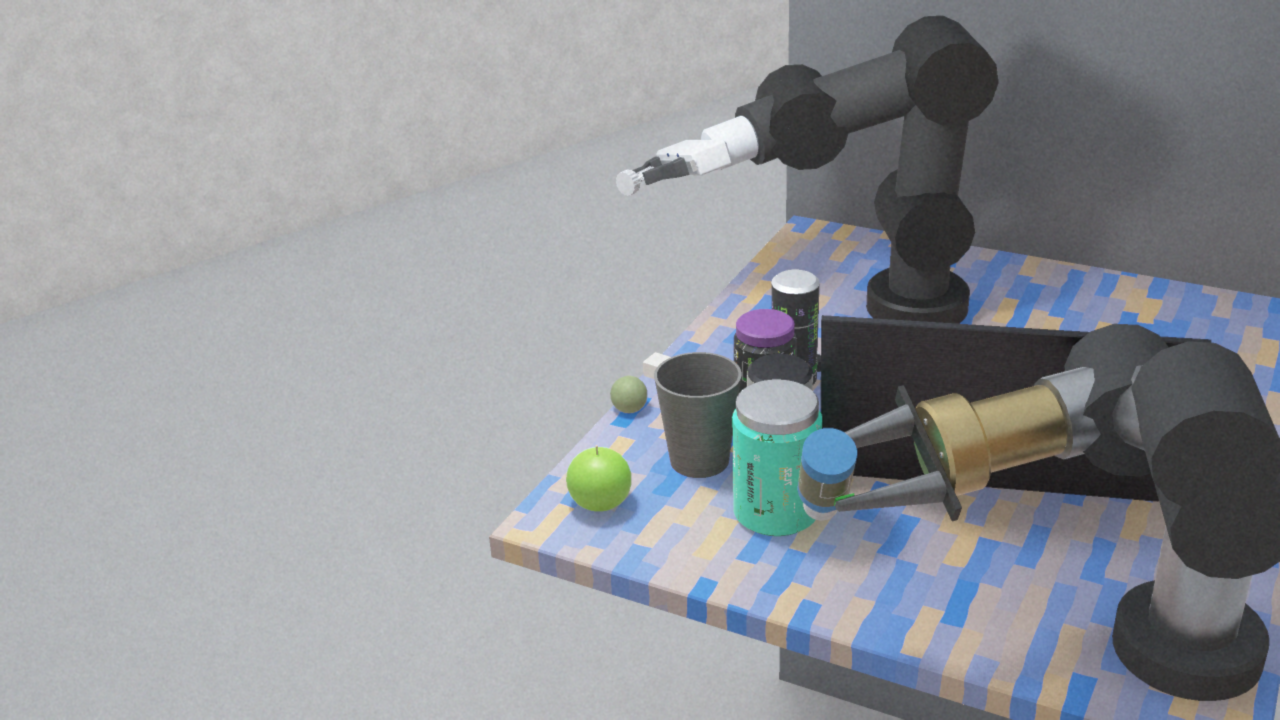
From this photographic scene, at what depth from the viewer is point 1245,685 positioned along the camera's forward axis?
3.685 ft

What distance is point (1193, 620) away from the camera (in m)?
1.12

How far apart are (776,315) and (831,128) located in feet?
0.87

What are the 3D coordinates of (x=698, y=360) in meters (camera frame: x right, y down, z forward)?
(0.062, 0.001, 1.436)

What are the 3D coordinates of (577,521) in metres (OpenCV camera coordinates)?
(-0.063, 0.162, 1.371)

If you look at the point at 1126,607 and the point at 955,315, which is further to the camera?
the point at 955,315

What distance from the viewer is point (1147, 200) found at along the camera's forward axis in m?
1.72

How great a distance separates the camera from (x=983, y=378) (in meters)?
1.28

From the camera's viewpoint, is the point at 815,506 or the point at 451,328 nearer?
the point at 815,506

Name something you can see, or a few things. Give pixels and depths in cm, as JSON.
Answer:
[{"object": "bottle", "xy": [825, 471], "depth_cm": 109.5}, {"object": "bolt", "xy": [630, 181], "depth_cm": 157.0}]

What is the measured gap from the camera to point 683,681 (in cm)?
244.8

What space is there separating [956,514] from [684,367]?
1.316 feet

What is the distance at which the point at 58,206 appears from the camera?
369.6 centimetres

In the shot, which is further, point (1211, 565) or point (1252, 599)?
point (1252, 599)

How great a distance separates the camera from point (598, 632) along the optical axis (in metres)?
2.57

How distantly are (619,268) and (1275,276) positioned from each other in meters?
2.33

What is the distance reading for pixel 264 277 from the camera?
390.2 centimetres

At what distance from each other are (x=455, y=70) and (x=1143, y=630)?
347.4 cm
